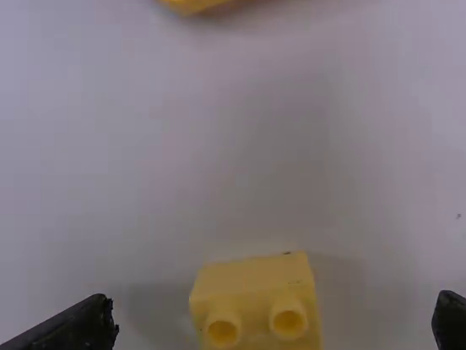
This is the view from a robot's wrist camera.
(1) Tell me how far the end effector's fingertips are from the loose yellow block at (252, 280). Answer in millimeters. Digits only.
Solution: 16
